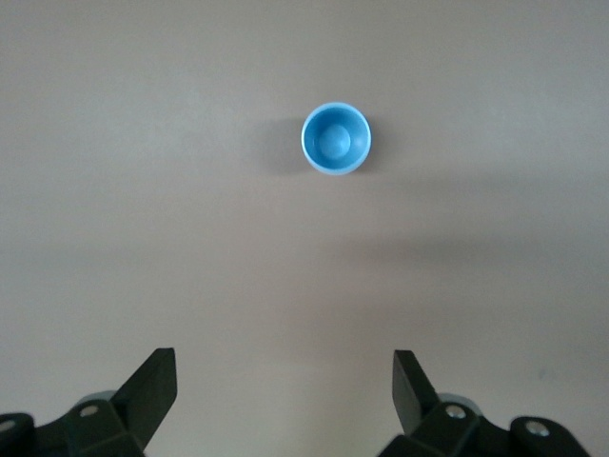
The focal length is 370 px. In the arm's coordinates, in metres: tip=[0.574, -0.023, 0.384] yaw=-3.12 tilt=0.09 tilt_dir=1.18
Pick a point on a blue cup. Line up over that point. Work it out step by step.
Blue cup: pixel (337, 137)
Where the gripper would land: (309, 230)
Error right in the picture ≈ 0.041 m
Error up in the picture ≈ 0.131 m
Picture right, in the arm's axes = (cos(yaw), sin(yaw)) = (cos(-3.12), sin(-3.12)) = (-1.000, -0.022)
Picture up, in the arm's axes = (-sin(yaw), cos(yaw)) = (0.022, -1.000)
Move = error right × picture right + error up × picture up = 0.041 × (-1.000, -0.022) + 0.131 × (0.022, -1.000) = (-0.038, -0.132) m
Goal = tip + move = (0.574, -0.023) + (-0.038, -0.132) = (0.536, -0.155) m
Distance to move = √((-0.038)² + (-0.132)²) = 0.137 m
Lined up before moving (within 0.02 m)? 0.137 ≥ 0.02, so no
